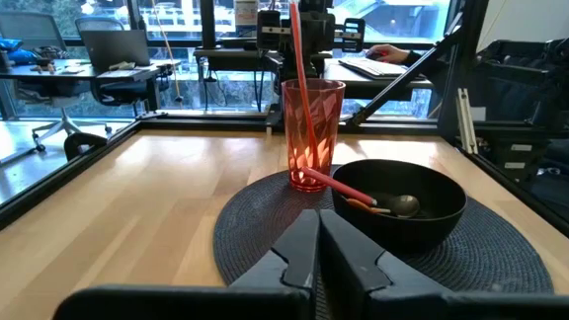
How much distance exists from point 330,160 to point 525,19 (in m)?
3.339

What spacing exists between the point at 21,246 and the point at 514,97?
1035 millimetres

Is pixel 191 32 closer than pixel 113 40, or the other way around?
pixel 113 40

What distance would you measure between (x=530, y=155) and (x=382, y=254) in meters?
0.860

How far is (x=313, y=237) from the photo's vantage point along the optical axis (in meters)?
0.081

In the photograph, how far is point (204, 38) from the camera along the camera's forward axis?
1097mm

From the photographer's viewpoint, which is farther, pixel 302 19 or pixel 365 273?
pixel 302 19

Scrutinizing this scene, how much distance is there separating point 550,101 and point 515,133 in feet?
0.325

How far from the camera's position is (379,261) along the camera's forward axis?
68 millimetres

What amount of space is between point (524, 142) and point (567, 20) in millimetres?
3118

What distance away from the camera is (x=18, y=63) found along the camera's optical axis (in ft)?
6.768

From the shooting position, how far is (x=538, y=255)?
0.353 metres

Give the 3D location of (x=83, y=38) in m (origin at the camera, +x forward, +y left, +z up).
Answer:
(1.948, 1.234, 0.748)

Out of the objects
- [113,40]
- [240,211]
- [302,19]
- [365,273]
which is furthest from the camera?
[113,40]

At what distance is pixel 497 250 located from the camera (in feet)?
1.180

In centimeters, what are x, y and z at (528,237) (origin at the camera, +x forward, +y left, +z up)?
(39.0, -30.1, -9.5)

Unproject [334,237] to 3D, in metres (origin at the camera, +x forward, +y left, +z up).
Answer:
(0.082, -0.013, -0.020)

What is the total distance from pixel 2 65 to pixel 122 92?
0.677m

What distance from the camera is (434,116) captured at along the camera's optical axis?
2.591 feet

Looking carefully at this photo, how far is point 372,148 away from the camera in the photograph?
659 mm

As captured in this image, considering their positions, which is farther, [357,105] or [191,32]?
[191,32]

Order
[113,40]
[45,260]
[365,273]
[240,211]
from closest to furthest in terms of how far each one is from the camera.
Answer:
[365,273]
[45,260]
[240,211]
[113,40]

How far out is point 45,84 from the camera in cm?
220.9
